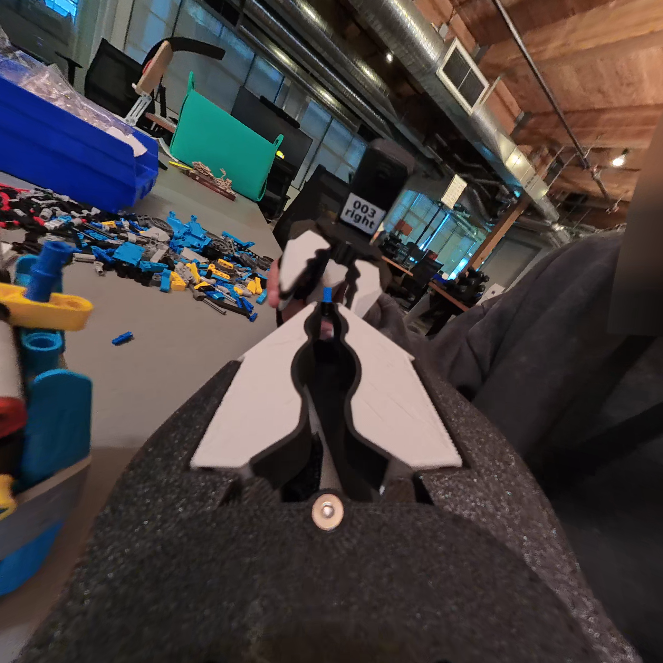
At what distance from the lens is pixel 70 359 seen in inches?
7.44

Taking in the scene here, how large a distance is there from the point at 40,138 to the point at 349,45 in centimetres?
588.0

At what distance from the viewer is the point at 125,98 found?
106.13 inches

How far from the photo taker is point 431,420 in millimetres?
74

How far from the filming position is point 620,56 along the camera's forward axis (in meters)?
2.609

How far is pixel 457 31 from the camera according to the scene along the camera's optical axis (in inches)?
132.89

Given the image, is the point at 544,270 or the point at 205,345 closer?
the point at 205,345

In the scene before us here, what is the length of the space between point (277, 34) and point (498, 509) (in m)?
6.818

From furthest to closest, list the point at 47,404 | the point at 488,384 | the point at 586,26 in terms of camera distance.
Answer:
the point at 586,26 → the point at 488,384 → the point at 47,404

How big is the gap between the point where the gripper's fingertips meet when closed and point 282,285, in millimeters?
36

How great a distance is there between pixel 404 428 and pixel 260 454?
1.43 inches

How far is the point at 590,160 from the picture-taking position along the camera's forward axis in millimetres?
3817

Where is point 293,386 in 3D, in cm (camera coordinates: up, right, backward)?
(-1.7, -1.1, -8.4)

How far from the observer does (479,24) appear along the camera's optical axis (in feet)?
10.547

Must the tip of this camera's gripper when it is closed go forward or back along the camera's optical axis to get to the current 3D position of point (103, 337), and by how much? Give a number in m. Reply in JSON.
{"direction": "forward", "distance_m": 0.066}

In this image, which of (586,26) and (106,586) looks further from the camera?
(586,26)

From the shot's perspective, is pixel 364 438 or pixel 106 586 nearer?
pixel 106 586

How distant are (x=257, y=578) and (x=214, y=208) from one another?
0.904m

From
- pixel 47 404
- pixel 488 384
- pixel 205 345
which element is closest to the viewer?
pixel 47 404

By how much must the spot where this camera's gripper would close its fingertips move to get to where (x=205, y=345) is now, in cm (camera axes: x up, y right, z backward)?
(-2.8, -12.4, -12.2)

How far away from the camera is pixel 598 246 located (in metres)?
0.317

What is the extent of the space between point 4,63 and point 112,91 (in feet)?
11.277

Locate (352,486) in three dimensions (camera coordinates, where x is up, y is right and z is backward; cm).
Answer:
(-11.8, 1.6, -21.1)

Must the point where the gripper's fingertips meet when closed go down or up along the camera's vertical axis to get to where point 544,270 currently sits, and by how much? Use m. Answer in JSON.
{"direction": "up", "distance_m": 0.067}

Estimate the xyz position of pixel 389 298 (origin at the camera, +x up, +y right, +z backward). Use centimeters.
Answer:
(4.4, 7.7, -37.0)

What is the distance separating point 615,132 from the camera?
10.369 feet

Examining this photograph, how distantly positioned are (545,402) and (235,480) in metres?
0.338
